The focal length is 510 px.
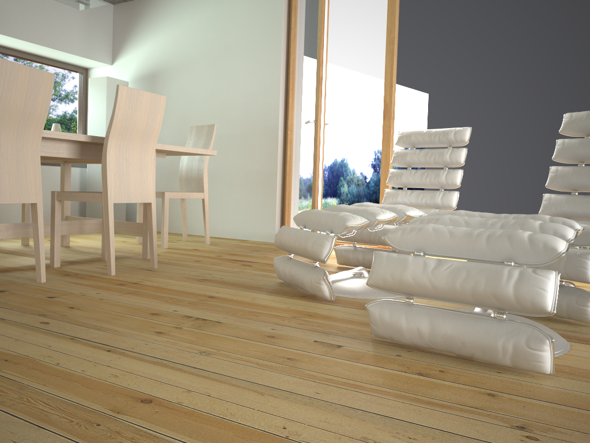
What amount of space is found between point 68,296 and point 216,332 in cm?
86

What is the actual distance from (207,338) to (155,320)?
0.30 metres

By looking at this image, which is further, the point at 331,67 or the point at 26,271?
the point at 331,67

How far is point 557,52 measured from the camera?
143 inches

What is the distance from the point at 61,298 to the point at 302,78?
2773 mm

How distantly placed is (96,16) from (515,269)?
532 centimetres

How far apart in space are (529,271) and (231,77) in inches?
154

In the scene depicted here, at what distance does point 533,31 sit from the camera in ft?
12.2

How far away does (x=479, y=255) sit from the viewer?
158 cm

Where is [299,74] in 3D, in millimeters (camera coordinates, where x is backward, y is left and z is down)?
(-4366, -37, -1123)

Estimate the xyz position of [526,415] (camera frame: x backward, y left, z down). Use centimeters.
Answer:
(-118, -53, 48)

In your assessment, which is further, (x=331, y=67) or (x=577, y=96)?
(x=331, y=67)

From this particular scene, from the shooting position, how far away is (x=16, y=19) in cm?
469

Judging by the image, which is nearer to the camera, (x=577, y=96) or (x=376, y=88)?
(x=577, y=96)

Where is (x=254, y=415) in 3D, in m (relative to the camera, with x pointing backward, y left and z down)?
(-1.13, 0.09, 0.46)

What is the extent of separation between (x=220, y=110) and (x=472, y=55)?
232cm

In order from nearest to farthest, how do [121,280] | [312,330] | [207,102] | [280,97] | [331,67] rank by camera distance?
[312,330] → [121,280] → [280,97] → [207,102] → [331,67]

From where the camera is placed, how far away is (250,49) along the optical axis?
187 inches

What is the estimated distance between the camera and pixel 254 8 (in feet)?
15.5

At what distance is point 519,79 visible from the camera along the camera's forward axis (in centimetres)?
376

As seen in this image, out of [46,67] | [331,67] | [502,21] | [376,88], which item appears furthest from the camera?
[376,88]

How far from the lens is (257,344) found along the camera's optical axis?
1631 millimetres

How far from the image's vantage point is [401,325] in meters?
1.60
